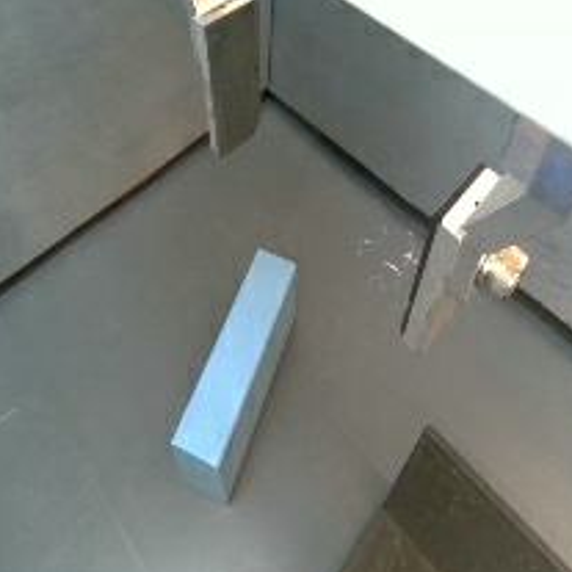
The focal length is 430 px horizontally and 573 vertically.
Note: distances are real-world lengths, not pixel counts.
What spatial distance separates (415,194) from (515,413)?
0.13 m

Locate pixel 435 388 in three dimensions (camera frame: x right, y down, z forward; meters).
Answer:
(0.090, 0.046, 0.258)

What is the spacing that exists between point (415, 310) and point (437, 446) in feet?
0.32

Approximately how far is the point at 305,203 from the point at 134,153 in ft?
0.44

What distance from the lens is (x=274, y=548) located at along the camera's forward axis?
0.21 metres

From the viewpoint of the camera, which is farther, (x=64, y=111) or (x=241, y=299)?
(x=64, y=111)

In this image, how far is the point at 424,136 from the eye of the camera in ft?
1.04

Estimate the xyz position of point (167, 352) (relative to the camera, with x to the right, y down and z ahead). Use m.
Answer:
(-0.075, 0.031, 0.272)

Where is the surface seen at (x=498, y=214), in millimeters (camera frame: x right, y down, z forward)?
(48, -12, 98)

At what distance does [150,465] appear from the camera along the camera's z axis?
0.776 feet

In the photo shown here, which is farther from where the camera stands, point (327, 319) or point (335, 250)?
point (335, 250)

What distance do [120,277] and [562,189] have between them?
274 mm

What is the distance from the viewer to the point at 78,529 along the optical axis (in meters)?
0.22

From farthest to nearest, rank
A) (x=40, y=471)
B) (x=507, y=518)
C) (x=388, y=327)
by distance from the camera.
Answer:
(x=388, y=327) → (x=40, y=471) → (x=507, y=518)

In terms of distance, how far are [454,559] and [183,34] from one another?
0.33m

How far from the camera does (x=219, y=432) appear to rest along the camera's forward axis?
203 mm

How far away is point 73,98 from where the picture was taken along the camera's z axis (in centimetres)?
31.0

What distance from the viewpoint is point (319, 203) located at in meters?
0.34

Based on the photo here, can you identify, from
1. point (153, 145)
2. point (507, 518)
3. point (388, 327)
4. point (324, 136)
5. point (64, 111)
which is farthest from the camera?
point (324, 136)

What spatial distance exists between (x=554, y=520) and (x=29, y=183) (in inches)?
14.03

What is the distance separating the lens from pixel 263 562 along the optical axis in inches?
8.36

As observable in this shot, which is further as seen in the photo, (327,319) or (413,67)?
(413,67)

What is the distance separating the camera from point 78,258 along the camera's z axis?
310 mm
